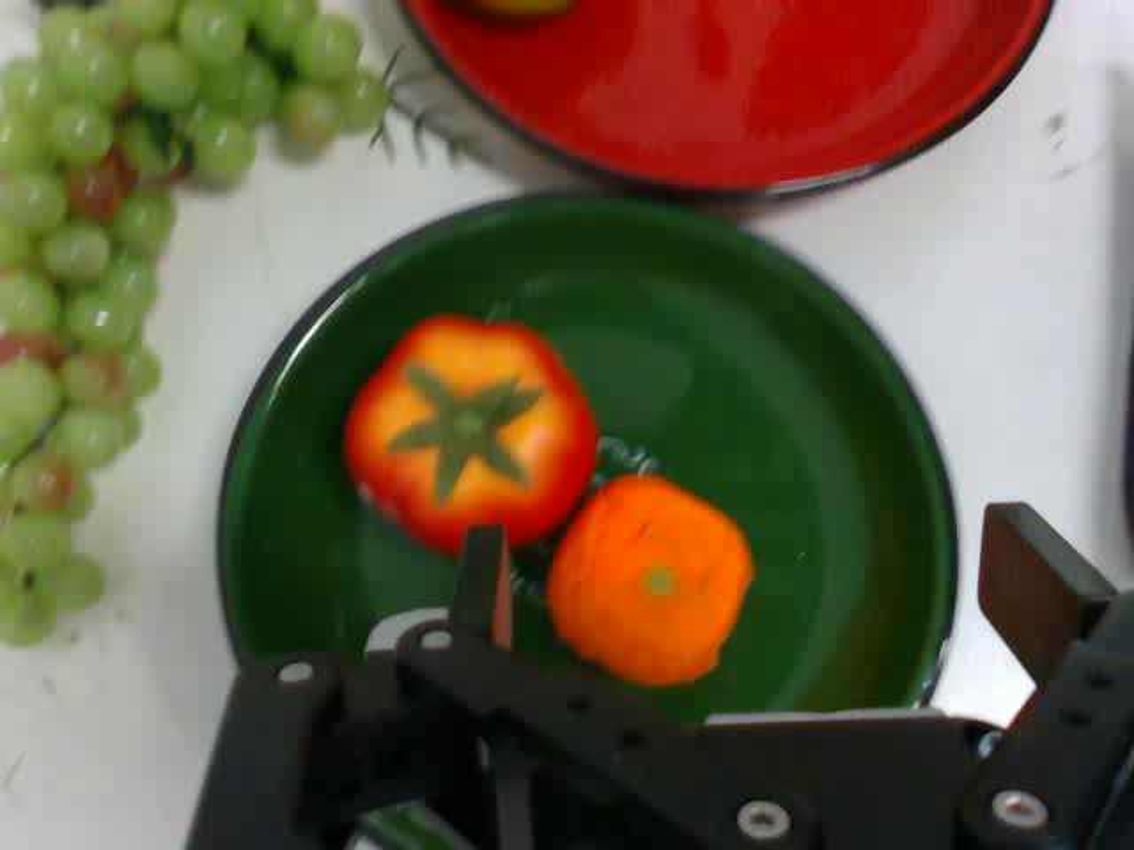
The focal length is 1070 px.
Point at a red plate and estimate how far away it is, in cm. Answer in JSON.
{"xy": [745, 105], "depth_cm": 38.6}
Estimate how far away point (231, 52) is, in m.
0.342
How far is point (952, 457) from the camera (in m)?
0.355
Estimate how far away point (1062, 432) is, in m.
0.358
